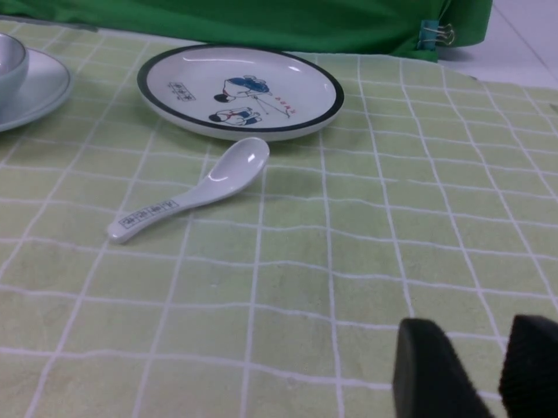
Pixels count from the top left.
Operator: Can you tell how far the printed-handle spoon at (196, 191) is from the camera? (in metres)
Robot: Roughly 0.378 meters.
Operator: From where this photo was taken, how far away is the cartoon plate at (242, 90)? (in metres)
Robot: Roughly 0.516 meters.
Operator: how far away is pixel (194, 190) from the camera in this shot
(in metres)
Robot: Roughly 0.379 meters.
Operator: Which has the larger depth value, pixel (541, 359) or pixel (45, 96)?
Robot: Pixel (45, 96).
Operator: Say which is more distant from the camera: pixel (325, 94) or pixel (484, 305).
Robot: Pixel (325, 94).
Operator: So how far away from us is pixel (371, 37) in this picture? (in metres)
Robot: Roughly 0.613 meters.
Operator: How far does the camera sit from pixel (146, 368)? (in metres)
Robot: Roughly 0.264 meters.
